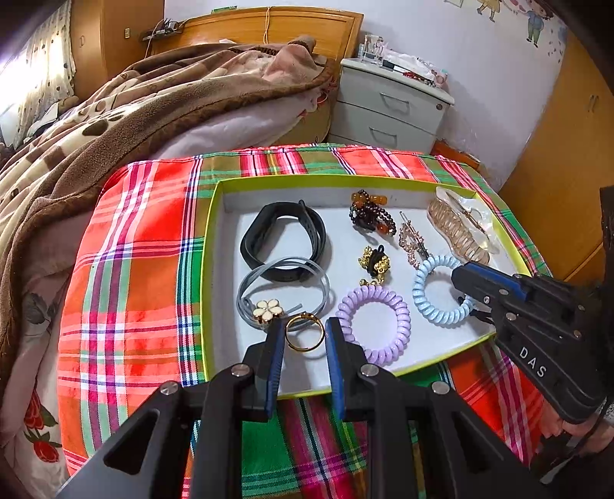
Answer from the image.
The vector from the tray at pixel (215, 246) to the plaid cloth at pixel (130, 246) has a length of 0.08 metres.
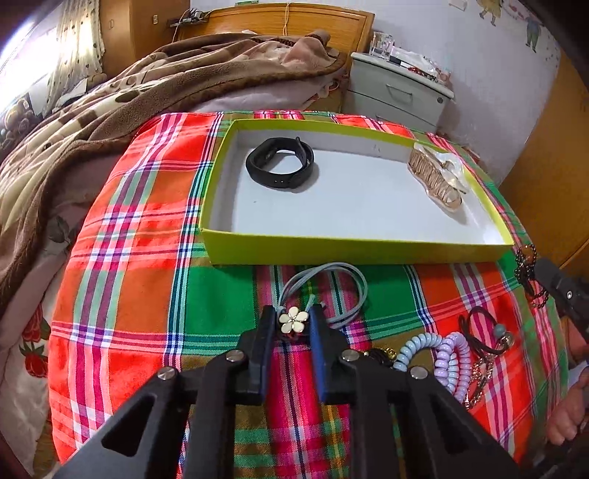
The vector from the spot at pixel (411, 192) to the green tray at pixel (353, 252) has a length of 0.13 metres.
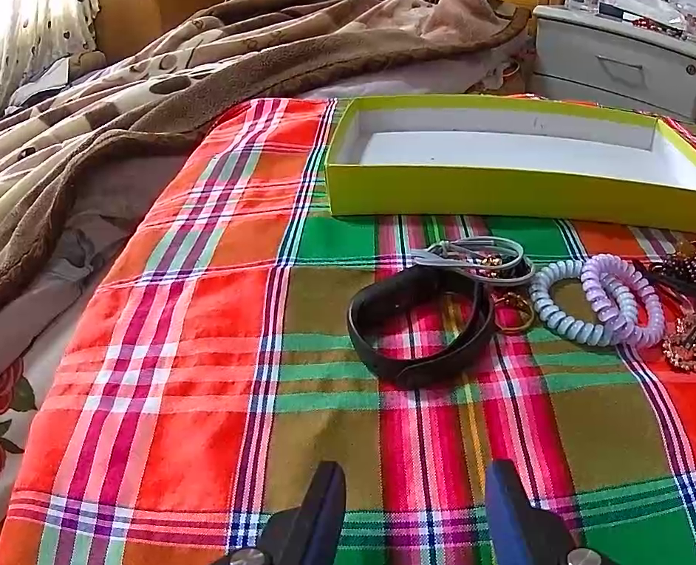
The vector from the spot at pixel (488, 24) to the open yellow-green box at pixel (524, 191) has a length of 0.78 metres.
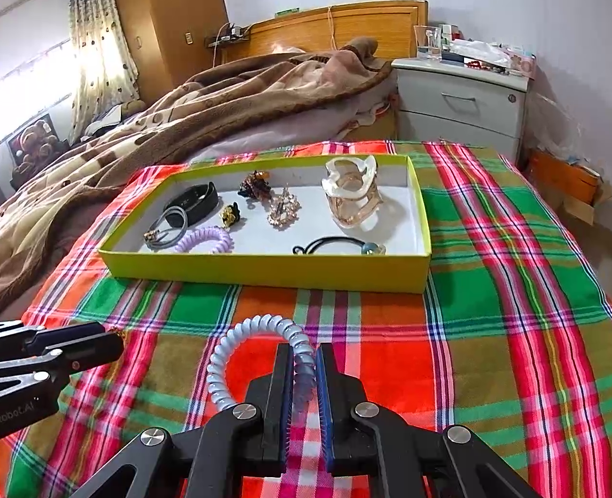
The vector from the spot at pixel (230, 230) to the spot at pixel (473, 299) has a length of 0.21 metres.
